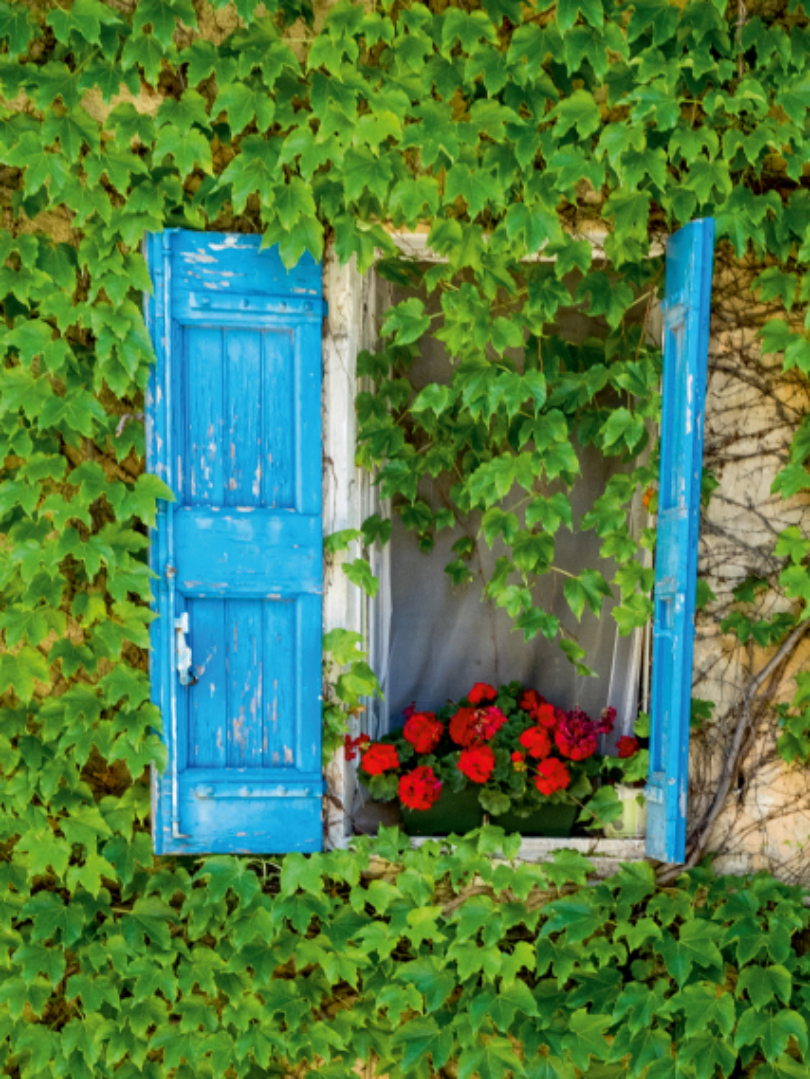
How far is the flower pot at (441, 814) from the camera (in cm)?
315.8
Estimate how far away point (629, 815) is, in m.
3.184
